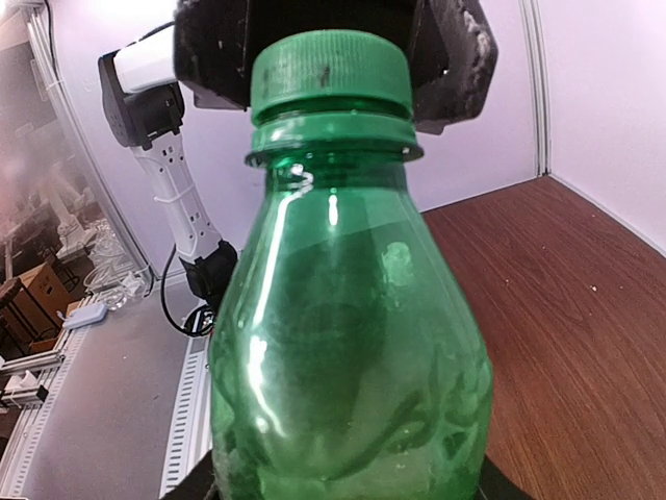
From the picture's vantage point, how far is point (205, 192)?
73.2 centimetres

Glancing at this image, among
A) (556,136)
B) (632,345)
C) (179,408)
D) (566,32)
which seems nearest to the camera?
(632,345)

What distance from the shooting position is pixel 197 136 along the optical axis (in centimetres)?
66.8

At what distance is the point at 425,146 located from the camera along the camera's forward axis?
724 mm

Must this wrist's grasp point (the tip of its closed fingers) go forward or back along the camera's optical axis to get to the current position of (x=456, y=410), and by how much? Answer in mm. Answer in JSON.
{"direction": "back", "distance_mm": 44}

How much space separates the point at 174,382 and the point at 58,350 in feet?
1.340

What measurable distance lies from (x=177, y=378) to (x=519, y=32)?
0.968 meters

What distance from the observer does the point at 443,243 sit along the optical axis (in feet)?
2.079

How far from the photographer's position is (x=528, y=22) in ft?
1.954

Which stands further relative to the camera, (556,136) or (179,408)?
(556,136)

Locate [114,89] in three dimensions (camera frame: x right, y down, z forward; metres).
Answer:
(-0.260, -0.185, 0.326)

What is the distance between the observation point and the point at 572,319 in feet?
1.328

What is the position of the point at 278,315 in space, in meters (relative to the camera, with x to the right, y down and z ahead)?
(-0.009, 0.010, 0.051)

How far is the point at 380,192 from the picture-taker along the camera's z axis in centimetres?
5.5

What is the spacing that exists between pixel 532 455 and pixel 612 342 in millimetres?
192

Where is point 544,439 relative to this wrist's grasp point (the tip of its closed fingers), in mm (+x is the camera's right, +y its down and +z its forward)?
(219, 149, 202)

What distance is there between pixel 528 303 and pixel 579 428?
205 millimetres

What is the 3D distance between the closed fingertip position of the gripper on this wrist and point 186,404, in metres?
0.469

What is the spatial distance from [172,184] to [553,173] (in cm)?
83.6

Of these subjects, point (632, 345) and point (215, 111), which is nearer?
point (632, 345)

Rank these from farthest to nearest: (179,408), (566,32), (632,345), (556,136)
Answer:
(556,136)
(566,32)
(179,408)
(632,345)

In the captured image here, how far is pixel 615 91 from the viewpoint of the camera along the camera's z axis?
1.495 ft

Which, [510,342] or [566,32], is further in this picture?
[566,32]

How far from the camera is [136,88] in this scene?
12.79 inches

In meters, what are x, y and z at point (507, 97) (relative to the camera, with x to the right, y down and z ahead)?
(0.385, -0.342, 0.690)

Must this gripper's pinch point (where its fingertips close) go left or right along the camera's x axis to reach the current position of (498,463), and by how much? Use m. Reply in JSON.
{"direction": "right", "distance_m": 0.165}

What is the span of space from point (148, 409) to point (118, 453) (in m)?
0.090
